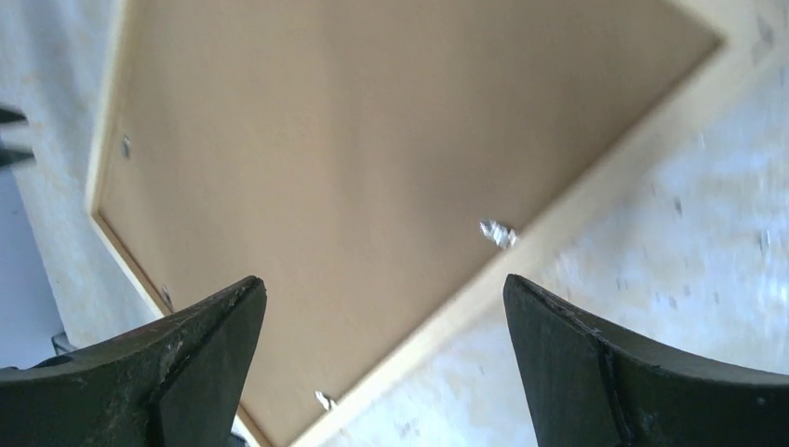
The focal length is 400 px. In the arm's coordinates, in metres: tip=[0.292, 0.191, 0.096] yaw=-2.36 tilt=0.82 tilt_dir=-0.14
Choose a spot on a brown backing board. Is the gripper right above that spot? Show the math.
Brown backing board: pixel (343, 128)
Spot straight below the gripper: (468, 234)
Offset right in the image ≈ -0.080 m
Offset up in the image ≈ 0.054 m
Image right, in the arm's axes = (cos(yaw), sin(yaw)) = (cos(-2.36), sin(-2.36)) = (-0.710, -0.704)
Image up, in the arm's axes = (-sin(yaw), cos(yaw)) = (0.704, -0.710)
Move = offset right · image right + offset up · image up = -0.080 · (-0.710, -0.704) + 0.054 · (0.704, -0.710) = (0.095, 0.018) m
Goal = tip + move = (0.292, 0.191) + (0.095, 0.018) = (0.387, 0.209) m
Length of the move = √(0.095² + 0.018²) = 0.097 m
Lined up (within 0.02 m)? 0.097 ≥ 0.02, so no
